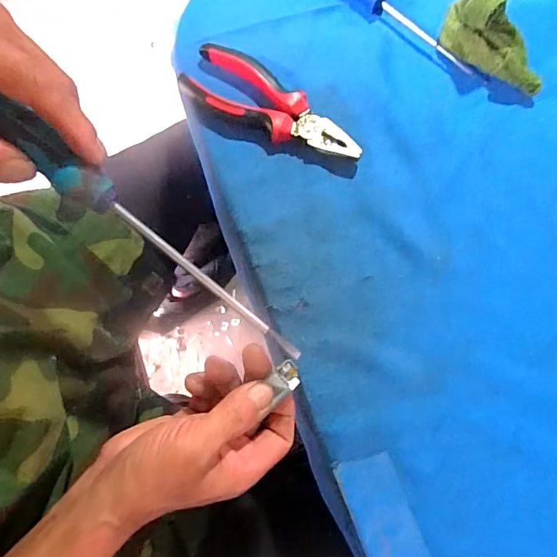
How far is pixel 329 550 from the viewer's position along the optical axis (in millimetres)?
485

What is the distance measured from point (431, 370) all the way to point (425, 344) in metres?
0.020

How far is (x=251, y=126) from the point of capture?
38.3cm

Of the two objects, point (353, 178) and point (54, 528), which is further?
point (353, 178)

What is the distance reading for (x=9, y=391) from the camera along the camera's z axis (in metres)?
0.279

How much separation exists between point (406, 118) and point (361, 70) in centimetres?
5.7

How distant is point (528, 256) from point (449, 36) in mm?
197

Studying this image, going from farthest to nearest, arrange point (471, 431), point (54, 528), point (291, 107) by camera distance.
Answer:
1. point (291, 107)
2. point (471, 431)
3. point (54, 528)

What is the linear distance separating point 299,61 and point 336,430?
304mm

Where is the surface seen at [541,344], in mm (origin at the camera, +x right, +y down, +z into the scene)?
(200, 50, 345)

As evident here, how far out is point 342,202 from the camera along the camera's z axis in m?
0.368

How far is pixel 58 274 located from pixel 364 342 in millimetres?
302

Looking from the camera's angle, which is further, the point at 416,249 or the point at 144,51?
the point at 144,51

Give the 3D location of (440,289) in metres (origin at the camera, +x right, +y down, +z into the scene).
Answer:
(0.127, 0.009, 0.356)

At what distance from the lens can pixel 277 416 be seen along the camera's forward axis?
0.338m

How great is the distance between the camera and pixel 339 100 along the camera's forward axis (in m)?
0.387

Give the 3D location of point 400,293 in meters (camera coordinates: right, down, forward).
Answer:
(0.095, 0.012, 0.355)

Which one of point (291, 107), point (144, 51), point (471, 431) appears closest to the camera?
point (471, 431)

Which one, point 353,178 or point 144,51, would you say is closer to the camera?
point 353,178

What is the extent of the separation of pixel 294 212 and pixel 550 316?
0.215 metres

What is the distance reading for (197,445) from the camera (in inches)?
10.88

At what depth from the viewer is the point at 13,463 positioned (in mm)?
302

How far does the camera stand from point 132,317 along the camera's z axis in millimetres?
510
